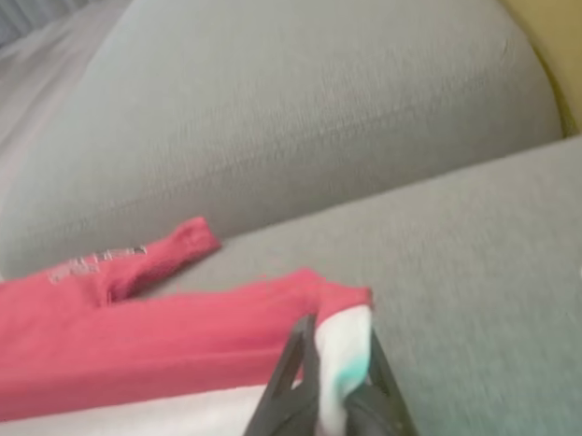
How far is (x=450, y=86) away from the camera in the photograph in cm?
37.1

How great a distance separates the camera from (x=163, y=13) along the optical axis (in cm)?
72.5

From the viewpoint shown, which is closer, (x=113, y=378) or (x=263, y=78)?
(x=113, y=378)

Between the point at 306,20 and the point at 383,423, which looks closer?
the point at 383,423

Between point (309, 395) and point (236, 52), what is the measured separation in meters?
0.457

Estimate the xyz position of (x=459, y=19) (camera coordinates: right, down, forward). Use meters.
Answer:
(0.146, -0.171, 0.418)

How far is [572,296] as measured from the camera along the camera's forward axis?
0.469 ft

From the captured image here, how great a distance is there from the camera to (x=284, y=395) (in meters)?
0.079

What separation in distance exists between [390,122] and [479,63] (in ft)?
0.281

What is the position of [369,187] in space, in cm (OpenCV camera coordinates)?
(6.5, -2.5, 38.4)

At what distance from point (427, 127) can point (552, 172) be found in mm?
175

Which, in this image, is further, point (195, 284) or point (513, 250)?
point (195, 284)

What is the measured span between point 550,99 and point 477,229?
258 millimetres

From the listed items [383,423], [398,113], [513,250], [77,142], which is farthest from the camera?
[77,142]

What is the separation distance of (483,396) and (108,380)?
0.380ft

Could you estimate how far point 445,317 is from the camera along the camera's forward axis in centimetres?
15.7

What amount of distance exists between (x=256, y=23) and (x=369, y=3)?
0.121 m

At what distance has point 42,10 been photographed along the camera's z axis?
11.522ft

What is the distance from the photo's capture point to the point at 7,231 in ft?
1.576

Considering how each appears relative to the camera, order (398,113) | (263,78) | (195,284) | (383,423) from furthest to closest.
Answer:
(263,78) > (398,113) > (195,284) > (383,423)

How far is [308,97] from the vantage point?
15.80 inches

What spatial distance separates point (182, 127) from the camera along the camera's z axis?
0.439 metres

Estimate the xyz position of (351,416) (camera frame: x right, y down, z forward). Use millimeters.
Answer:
(10, 33, 73)
